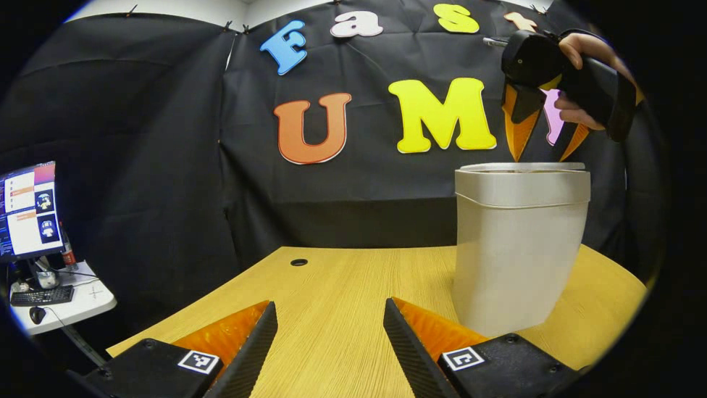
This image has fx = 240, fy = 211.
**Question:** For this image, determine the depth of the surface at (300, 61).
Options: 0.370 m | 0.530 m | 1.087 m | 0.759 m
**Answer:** 0.759 m

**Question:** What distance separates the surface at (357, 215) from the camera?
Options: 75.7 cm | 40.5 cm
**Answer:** 75.7 cm

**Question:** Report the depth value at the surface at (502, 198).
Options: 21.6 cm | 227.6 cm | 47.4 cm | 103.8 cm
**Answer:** 21.6 cm

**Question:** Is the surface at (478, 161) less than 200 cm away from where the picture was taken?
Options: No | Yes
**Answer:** Yes

